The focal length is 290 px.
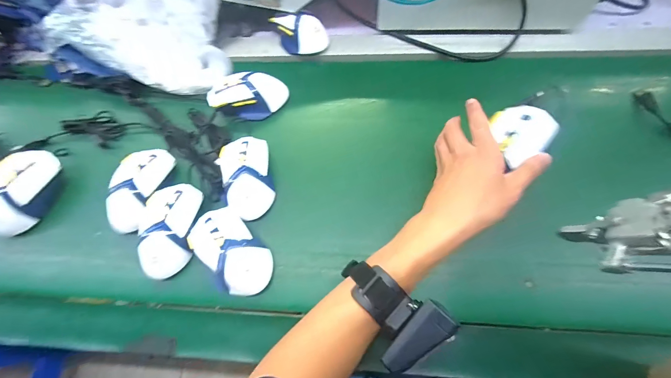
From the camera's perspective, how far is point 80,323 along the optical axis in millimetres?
358

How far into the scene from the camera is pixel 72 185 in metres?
0.444

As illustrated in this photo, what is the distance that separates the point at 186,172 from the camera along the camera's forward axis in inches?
16.35

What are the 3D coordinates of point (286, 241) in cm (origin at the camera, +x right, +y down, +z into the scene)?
(-6.6, 7.0, 38.5)

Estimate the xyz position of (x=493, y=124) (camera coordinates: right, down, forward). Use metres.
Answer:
(0.197, -0.080, 0.355)

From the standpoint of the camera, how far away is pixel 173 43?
500 mm

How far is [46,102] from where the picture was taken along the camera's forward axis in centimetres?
67.4

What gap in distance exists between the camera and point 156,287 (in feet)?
1.239

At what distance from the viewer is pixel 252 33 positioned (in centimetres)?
56.1

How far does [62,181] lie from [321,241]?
0.406m

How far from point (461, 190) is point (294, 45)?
39.7cm

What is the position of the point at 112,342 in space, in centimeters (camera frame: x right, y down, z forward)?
(-26.9, 18.5, 34.5)

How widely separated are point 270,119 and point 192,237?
8.73 inches

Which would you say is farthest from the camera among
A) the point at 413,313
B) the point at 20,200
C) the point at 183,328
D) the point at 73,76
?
the point at 73,76

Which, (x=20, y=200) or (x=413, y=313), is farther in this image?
(x=20, y=200)

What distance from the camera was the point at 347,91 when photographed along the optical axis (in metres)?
0.543

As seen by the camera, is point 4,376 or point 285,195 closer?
point 285,195

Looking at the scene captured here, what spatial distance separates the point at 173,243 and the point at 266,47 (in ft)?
1.233

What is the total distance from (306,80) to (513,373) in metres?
0.563

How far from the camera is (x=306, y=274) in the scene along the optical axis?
1.178 ft

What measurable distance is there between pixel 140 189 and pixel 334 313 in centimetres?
31.1

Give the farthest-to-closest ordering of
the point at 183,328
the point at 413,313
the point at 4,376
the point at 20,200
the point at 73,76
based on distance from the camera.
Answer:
the point at 4,376, the point at 73,76, the point at 20,200, the point at 183,328, the point at 413,313
